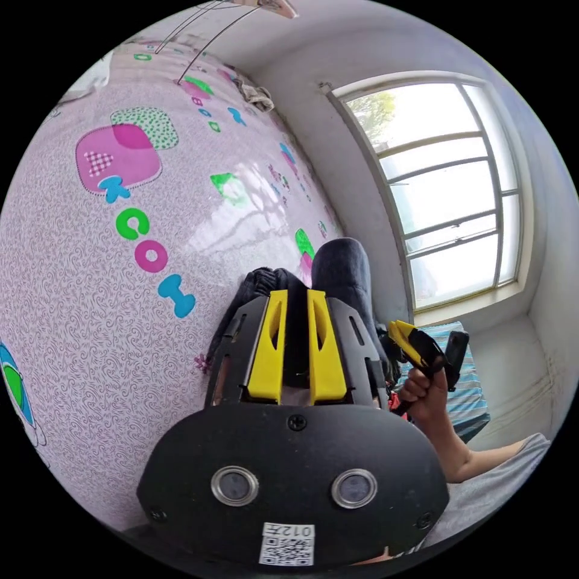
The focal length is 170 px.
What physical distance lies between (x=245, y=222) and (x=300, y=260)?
204mm

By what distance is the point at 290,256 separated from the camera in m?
0.43

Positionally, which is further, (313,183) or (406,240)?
(406,240)

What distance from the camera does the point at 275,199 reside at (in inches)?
17.48

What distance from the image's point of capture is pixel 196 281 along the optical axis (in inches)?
7.61

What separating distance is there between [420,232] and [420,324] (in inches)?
45.64

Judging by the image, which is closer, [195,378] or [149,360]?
[149,360]

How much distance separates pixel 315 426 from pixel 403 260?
170.6cm

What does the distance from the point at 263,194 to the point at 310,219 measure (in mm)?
324

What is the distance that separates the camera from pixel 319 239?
2.309 ft

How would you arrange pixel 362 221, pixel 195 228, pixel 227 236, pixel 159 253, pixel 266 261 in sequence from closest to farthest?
1. pixel 159 253
2. pixel 195 228
3. pixel 227 236
4. pixel 266 261
5. pixel 362 221

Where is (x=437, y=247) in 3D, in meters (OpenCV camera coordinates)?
(1.479, -0.479, 1.314)

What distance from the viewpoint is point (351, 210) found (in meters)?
1.25

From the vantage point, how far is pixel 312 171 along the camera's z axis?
1093 mm

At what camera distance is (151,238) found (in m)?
0.15

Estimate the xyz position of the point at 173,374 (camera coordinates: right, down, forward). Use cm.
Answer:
(-12.4, 8.3, 14.0)

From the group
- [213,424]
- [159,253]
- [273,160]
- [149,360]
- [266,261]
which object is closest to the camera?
[213,424]

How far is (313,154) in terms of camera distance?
40.92 inches

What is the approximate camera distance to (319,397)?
6.1cm

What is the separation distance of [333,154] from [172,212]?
1341 millimetres

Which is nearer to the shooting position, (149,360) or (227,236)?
(149,360)

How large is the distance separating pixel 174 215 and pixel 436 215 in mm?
1904

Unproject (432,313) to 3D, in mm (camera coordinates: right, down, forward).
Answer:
(1863, 255, 1790)
